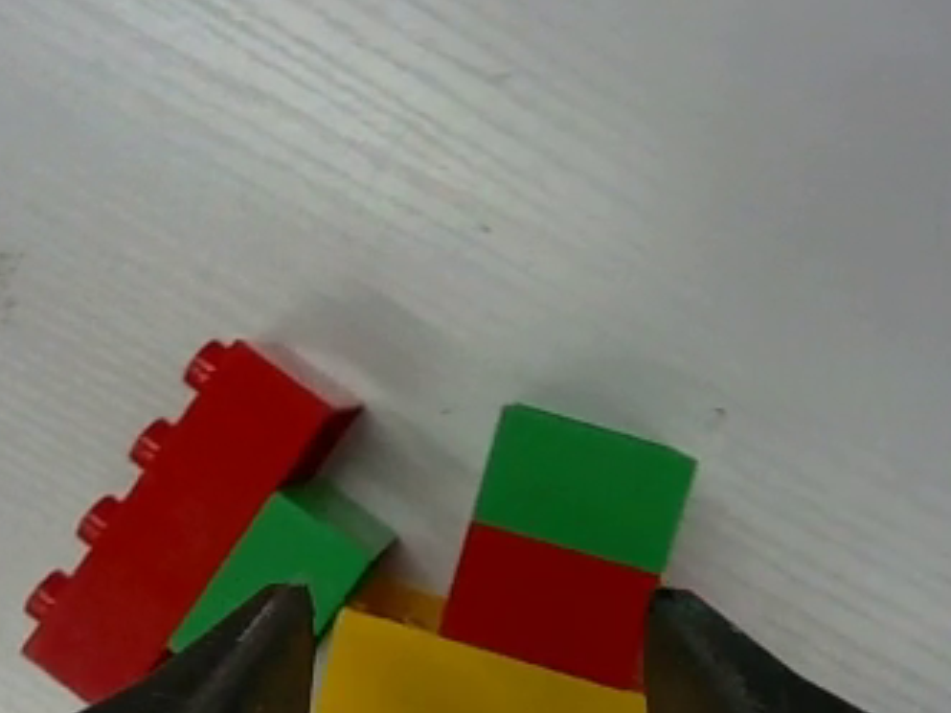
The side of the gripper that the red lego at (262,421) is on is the left.
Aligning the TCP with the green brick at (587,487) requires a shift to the right.
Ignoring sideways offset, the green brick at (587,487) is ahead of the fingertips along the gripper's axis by 0.03 metres.
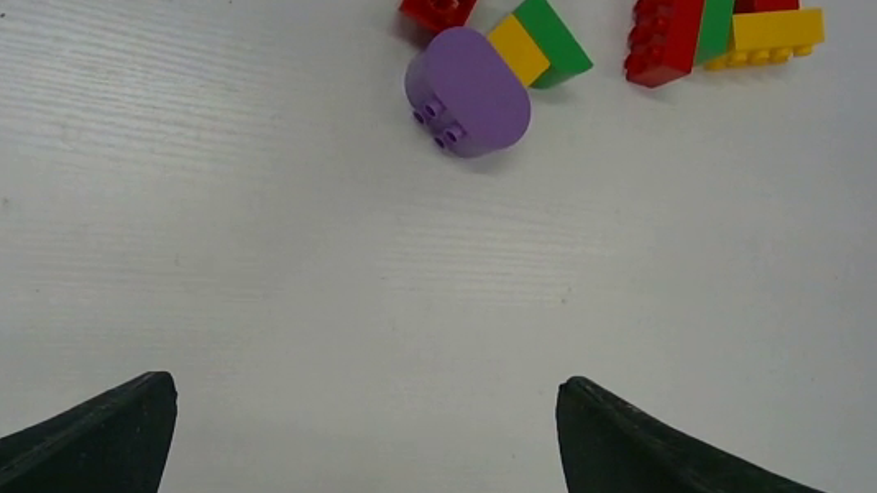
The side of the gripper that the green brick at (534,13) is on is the right.
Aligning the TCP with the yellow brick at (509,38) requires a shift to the right.
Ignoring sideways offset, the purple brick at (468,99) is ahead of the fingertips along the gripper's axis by 0.19 metres.
